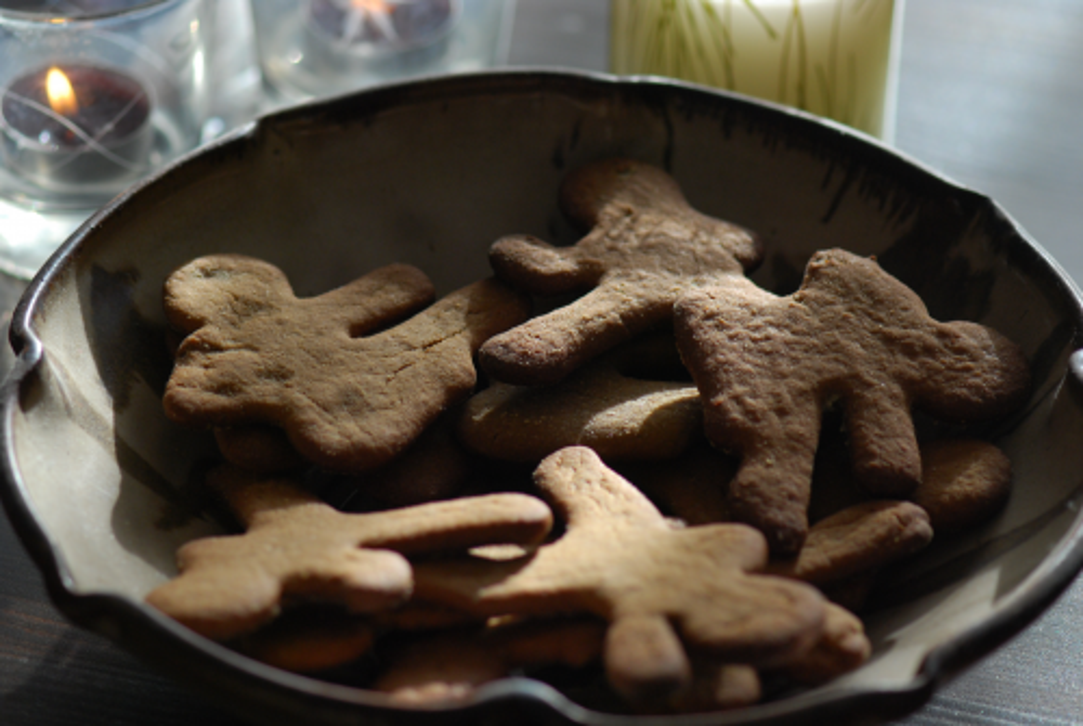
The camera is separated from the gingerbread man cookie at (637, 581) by 28.8 centimetres.
